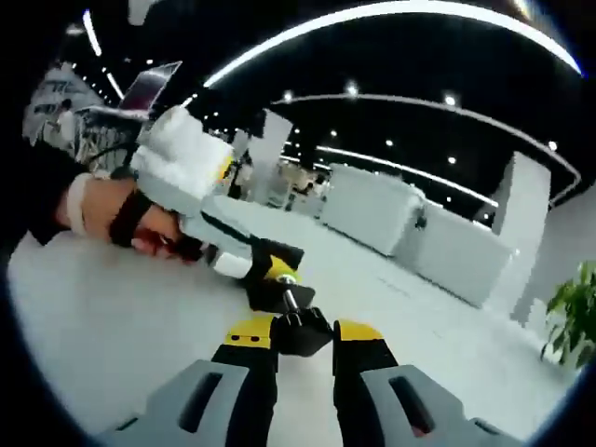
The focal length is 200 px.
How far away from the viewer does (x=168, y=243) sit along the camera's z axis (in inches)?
6.10

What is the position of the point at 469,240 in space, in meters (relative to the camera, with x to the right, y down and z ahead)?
(0.542, 0.053, 0.486)

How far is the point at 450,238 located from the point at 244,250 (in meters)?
0.66

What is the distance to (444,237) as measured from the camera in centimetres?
55.5

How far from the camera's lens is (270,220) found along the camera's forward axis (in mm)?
550

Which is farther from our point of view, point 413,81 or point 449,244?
point 413,81

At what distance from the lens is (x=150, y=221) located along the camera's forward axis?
0.388 feet

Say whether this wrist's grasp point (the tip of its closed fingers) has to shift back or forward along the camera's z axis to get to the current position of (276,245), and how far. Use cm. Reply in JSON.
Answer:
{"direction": "forward", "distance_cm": 7.0}

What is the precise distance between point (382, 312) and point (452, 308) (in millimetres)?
306

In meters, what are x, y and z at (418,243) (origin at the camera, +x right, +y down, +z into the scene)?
(0.406, 0.068, 0.630)

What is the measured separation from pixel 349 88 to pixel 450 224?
3.17 metres

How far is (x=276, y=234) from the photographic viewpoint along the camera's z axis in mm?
427

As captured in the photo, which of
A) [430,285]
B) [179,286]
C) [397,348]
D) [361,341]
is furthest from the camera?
[430,285]

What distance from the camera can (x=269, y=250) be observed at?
193 millimetres

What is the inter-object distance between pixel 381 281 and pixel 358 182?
0.48m

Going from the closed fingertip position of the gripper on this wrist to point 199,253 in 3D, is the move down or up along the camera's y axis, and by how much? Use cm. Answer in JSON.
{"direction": "up", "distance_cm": 3.0}

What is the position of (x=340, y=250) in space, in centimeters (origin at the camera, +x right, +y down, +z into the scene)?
(9.0, 7.1, 52.2)

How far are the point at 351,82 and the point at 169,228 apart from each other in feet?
11.40

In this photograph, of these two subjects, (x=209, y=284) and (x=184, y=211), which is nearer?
(x=184, y=211)

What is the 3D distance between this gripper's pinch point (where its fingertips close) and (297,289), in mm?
38

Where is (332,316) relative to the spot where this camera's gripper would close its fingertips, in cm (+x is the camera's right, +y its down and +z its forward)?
(1.7, 4.3, 6.7)

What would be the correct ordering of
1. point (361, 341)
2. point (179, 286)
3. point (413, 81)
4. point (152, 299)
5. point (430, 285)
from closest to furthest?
point (361, 341) < point (152, 299) < point (179, 286) < point (430, 285) < point (413, 81)

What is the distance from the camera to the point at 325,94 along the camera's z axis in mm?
3103

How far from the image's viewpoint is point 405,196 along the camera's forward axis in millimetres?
641

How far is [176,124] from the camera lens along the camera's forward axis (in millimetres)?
100

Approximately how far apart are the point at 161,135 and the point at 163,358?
0.457ft

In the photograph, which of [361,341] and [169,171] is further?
[169,171]
